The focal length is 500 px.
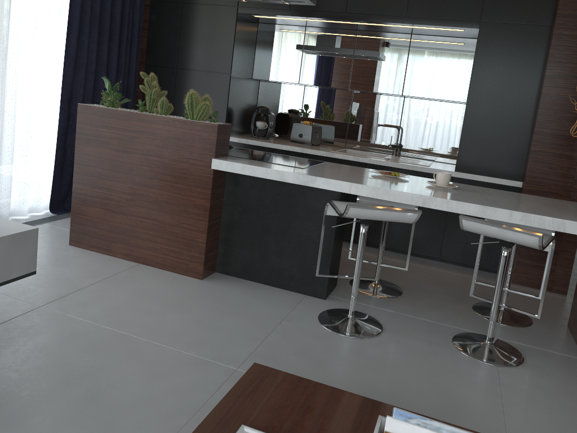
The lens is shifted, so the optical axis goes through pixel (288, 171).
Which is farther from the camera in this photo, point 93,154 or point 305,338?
point 93,154

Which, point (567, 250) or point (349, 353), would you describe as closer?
point (349, 353)

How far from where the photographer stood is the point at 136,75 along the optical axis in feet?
16.0

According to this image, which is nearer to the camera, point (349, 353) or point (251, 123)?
point (349, 353)

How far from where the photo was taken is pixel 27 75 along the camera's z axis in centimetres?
372

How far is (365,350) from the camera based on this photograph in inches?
95.3

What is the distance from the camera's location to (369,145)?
15.9 feet

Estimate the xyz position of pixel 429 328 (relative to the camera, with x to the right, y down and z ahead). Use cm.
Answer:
(79, 87, 277)

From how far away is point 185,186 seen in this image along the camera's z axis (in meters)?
3.04

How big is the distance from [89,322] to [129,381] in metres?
0.55

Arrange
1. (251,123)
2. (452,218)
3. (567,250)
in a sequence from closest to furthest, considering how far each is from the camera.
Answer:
(567,250), (452,218), (251,123)

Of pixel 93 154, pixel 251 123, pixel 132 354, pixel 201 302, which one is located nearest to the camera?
pixel 132 354

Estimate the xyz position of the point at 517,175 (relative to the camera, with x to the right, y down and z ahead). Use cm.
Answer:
(175, 2, 380)

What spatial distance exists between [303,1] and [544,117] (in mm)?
1905

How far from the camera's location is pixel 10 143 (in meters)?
3.67

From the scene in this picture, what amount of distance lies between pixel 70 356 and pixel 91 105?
1729mm

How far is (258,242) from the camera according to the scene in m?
3.10

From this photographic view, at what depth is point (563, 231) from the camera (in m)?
2.34

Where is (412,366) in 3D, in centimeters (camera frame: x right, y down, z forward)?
(58, 91, 232)

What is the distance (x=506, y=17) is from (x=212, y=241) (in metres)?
2.72

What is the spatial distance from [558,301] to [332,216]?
184 cm

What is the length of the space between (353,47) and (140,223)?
258 cm

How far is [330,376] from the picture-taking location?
2.15 meters
